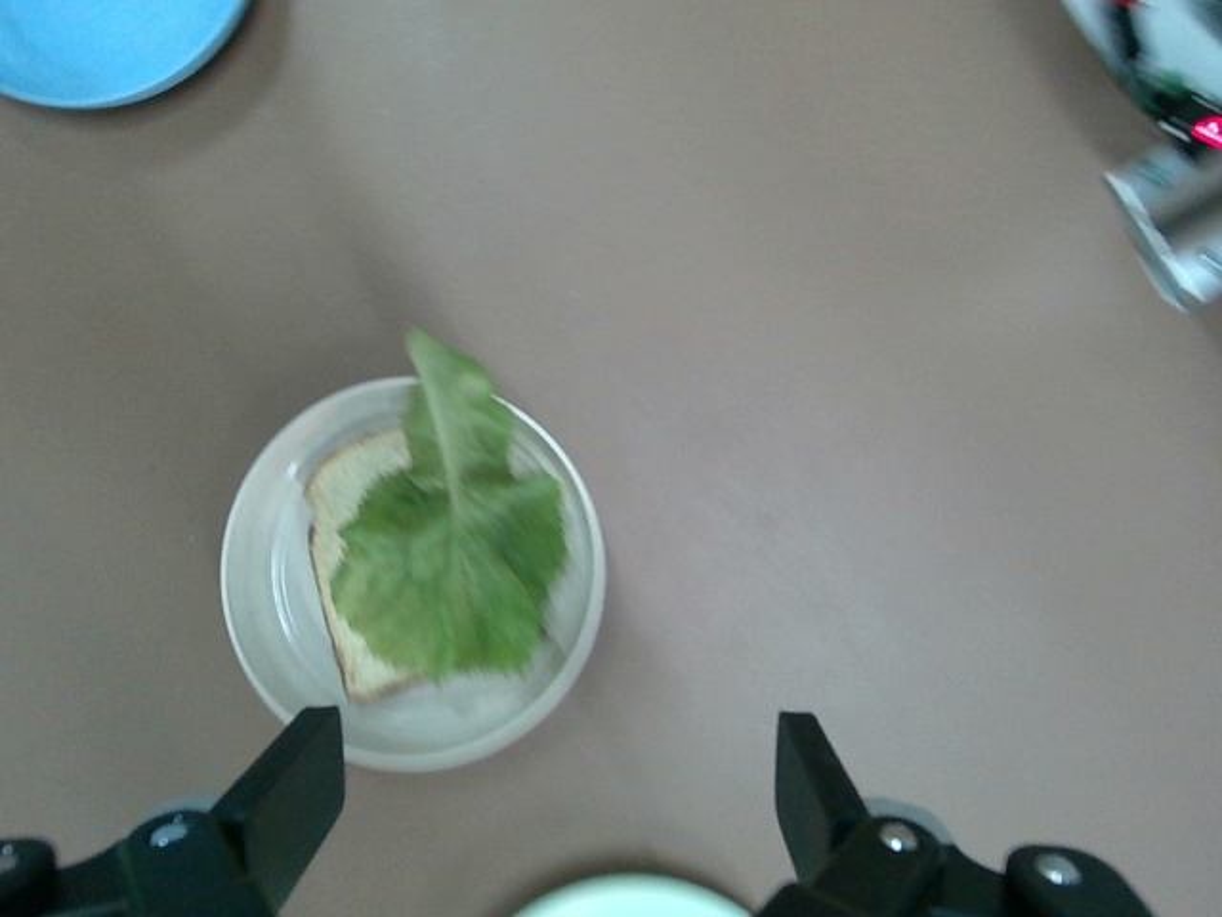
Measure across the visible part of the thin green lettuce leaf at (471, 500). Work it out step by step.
Real span ≈ 14.5 cm
Endpoints: (412, 670), (504, 406)
Apparent span = √((504 − 412)² + (670 − 406)²) = 280 px
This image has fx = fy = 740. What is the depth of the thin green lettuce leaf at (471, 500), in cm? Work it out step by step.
Depth = focal length × real span / apparent span = 740 × 14.5 / 280 = 38.3 cm
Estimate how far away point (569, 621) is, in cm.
38.7
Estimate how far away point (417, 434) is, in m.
0.387
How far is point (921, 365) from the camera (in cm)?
41.1
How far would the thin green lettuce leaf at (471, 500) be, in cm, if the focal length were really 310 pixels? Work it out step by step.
Depth = focal length × real span / apparent span = 310 × 14.5 / 280 = 16.1 cm
